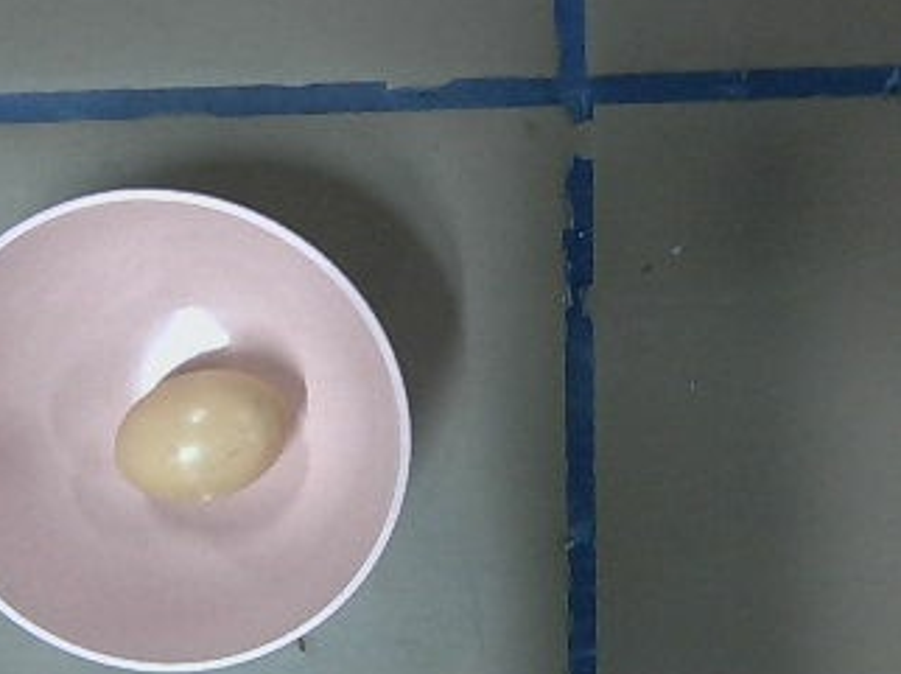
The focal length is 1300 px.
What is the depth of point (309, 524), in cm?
43.6
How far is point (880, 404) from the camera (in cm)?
45.0
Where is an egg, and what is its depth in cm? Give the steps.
Location: (211, 429)
Endpoints: (146, 491), (259, 378)
Size in the image = sqrt((259 - 146)^2 + (491 - 378)^2) = 160 px
Real size: about 5.2 cm
Distance = focal length * real size / size in the image = 1300 * 5.2 / 160 = 42.2 cm
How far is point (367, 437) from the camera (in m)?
0.417
